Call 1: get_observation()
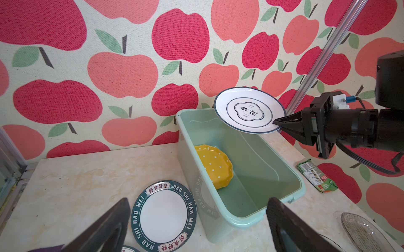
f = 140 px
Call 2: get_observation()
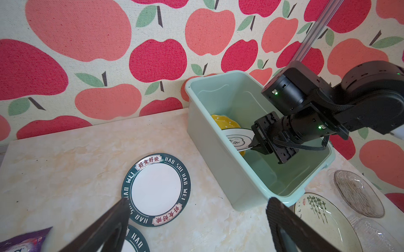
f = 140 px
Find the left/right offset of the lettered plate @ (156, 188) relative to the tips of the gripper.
Left: 11.5 cm.
